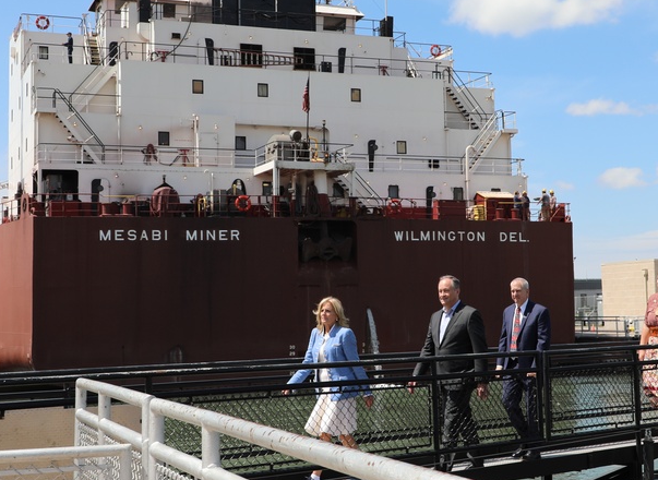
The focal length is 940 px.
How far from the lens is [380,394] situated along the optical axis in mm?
7190

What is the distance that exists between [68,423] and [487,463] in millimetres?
4645

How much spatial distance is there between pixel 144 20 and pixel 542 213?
12580 mm

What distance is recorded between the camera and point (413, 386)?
694 cm

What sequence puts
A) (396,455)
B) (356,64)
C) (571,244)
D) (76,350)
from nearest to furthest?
(396,455) → (76,350) → (571,244) → (356,64)

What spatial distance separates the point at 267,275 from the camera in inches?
816

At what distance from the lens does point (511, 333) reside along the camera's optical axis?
7860mm

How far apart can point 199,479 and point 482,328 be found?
4.08 metres

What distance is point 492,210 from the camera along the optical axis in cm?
2302

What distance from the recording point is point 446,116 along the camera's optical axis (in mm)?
28086

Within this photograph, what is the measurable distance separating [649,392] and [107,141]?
61.0 ft

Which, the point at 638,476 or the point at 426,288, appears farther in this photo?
the point at 426,288

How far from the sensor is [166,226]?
2026 cm

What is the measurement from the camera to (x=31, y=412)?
10.0 meters

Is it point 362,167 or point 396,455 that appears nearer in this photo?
point 396,455

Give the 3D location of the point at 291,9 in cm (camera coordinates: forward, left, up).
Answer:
(2963, 114, 719)

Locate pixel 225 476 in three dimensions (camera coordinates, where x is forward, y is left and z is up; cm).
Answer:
(327, 36, -81)

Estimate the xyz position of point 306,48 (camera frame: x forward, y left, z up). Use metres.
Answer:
(27.16, 0.64, 5.48)

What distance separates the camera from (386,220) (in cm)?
2166

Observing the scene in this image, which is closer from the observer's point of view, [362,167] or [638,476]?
[638,476]

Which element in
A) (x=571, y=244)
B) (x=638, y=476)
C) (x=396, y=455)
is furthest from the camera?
(x=571, y=244)

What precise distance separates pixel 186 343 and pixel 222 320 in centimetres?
89

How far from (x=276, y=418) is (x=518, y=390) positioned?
1905 millimetres
